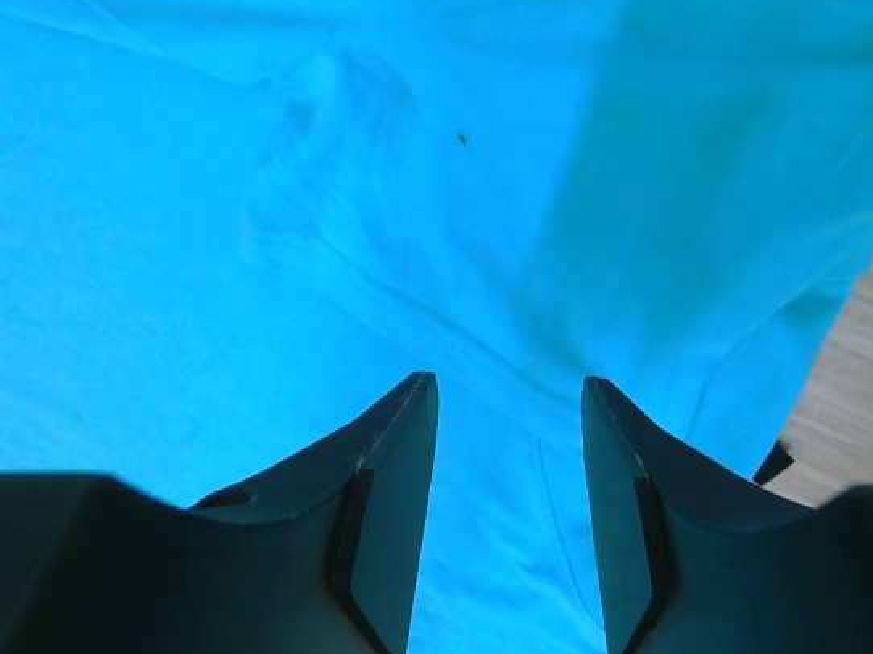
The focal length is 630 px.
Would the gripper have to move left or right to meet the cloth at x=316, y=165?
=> The answer is left.
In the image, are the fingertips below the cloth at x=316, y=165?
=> Yes.
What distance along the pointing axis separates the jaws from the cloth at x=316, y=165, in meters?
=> That'd be 0.097 m.
